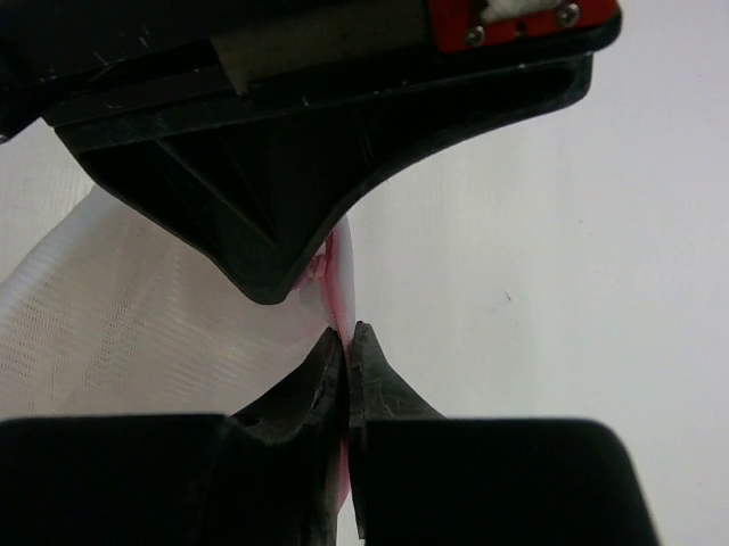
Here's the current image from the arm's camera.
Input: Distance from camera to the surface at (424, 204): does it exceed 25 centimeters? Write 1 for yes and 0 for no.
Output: 1
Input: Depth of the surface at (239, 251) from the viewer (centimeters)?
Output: 13.5 centimeters
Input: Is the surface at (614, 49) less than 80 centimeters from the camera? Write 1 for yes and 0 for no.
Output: 1
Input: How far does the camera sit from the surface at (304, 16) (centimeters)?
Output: 5.9 centimeters
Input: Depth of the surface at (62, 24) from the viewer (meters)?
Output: 0.065 meters
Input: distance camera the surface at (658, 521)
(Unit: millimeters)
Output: 379 millimeters
